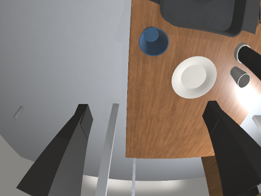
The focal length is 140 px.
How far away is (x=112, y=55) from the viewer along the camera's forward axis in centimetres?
135.3

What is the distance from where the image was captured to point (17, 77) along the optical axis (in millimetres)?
1558

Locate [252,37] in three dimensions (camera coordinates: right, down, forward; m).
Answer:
(0.517, -0.259, 0.372)

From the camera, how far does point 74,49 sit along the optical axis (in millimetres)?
1313

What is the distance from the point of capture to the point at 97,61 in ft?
4.598

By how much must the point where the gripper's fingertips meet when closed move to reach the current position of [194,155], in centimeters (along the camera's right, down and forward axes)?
(50.3, 46.3, 85.0)

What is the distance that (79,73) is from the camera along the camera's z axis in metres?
1.498

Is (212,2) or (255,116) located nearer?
(212,2)

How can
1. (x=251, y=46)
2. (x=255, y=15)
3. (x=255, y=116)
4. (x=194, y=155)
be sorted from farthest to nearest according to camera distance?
(x=255, y=116), (x=194, y=155), (x=251, y=46), (x=255, y=15)

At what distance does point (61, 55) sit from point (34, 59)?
0.434m

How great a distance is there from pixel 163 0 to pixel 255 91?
70.0 centimetres

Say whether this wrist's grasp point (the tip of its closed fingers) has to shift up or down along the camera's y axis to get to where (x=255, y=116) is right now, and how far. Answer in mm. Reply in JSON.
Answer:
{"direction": "down", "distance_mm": 339}

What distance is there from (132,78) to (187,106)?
1.021 feet

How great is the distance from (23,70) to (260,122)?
393.1cm

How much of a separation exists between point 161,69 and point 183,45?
0.129 metres

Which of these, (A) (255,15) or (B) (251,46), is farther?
(B) (251,46)

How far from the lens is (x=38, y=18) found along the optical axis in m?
1.067

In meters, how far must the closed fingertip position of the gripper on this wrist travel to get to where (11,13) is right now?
1.983

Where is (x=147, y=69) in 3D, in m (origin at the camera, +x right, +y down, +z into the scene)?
(0.067, -0.111, 0.522)

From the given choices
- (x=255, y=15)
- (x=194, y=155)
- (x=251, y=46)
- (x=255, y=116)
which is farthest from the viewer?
(x=255, y=116)

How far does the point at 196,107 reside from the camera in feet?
2.080

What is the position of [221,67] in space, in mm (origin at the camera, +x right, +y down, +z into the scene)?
(389, -132, 483)

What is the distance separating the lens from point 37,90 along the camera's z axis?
169.5cm

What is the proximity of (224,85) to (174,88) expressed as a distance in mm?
259

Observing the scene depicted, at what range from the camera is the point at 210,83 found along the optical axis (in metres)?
0.521

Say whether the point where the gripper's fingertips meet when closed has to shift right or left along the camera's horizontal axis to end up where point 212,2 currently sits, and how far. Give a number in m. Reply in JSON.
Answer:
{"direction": "right", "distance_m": 0.265}
